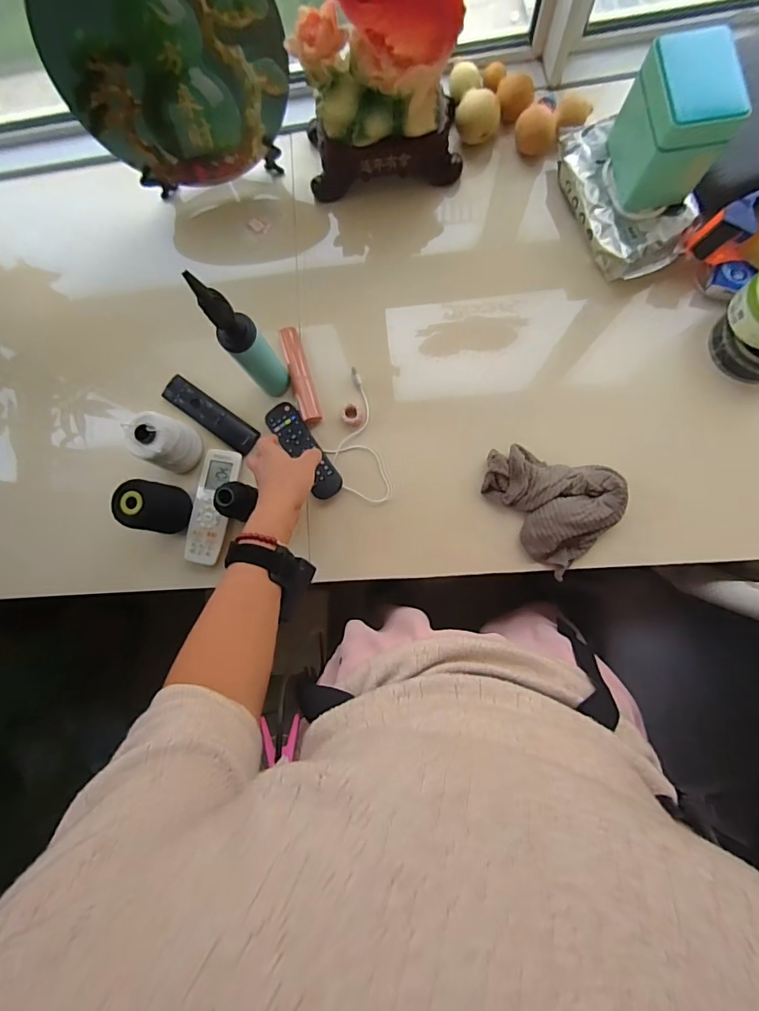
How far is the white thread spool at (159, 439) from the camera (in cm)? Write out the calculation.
Endpoints: (125, 425), (201, 461)
True size ≈ 11.2 cm
Apparent size = √((201 − 125)² + (461 − 425)²) = 84 px
Focal length ≈ 480 px
Distance from the camera = focal length × true size ÷ apparent size = 480 × 11.2 ÷ 84 = 64.0 cm
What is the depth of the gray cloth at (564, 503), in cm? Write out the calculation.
Endpoints: (490, 451), (586, 553)
True size ≈ 17.7 cm
Apparent size = √((586 − 490)² + (553 − 451)²) = 140 px
Distance from the camera = focal length × true size ÷ apparent size = 480 × 17.7 ÷ 140 = 60.7 cm
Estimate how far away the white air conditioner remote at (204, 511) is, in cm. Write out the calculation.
Endpoints: (225, 450), (198, 565)
True size ≈ 16.5 cm
Apparent size = √((225 − 198)² + (565 − 450)²) = 118 px
Distance from the camera = focal length × true size ÷ apparent size = 480 × 16.5 ÷ 118 = 67.1 cm
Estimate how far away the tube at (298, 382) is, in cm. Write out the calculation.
Endpoints: (286, 327), (314, 425)
True size ≈ 14.6 cm
Apparent size = √((314 − 286)² + (425 − 327)²) = 102 px
Distance from the camera = focal length × true size ÷ apparent size = 480 × 14.6 ÷ 102 = 68.7 cm
